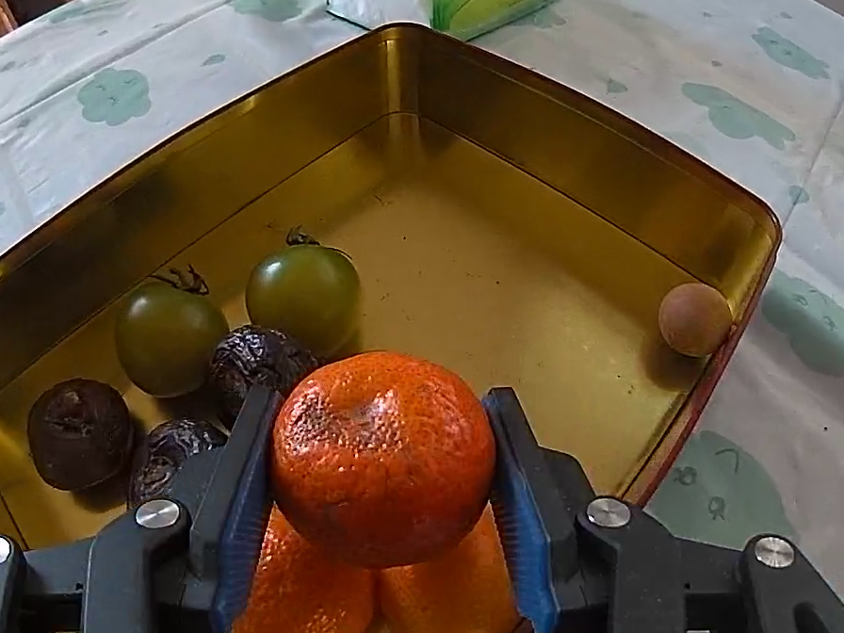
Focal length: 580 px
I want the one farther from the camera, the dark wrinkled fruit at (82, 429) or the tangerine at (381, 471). the dark wrinkled fruit
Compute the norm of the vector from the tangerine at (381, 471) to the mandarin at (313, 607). roughly 48 millimeters
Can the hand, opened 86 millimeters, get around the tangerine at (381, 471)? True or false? true
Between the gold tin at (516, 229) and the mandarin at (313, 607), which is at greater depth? the gold tin
